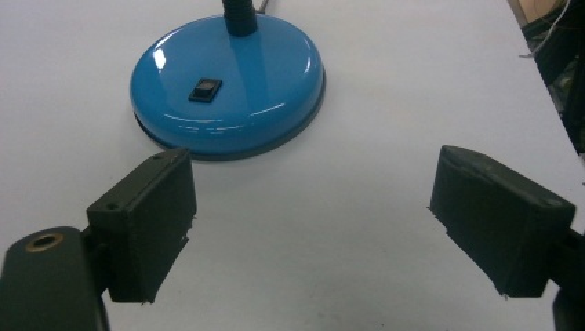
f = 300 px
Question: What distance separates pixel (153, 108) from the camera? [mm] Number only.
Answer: 190

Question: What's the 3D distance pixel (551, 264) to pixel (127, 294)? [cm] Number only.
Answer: 9.6

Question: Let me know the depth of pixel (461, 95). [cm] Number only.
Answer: 21.8

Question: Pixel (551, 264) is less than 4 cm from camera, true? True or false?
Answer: false

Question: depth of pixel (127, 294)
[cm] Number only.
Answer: 6.9

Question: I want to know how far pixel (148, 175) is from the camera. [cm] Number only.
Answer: 7.8

